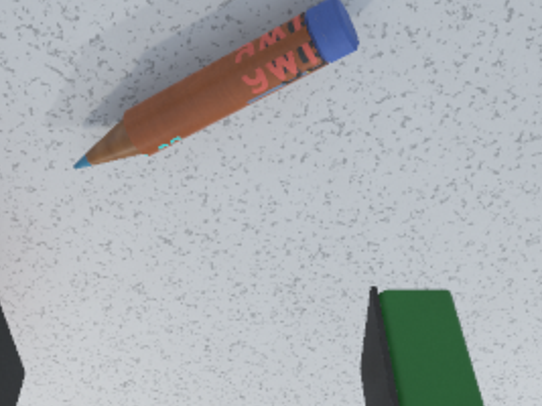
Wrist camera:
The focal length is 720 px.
Do you think the marker at pixel (230, 84) or point (453, 193) is closer to the camera?
Answer:
the marker at pixel (230, 84)
Tell me which of point (124, 197) and point (530, 335) sits nearer to the lens.
Answer:
point (124, 197)
How far away does point (540, 122) sit from the point where this was shot?
Answer:
around 21.1 cm
Give me the range from the camera to point (208, 354).
Answer:
around 28.3 cm
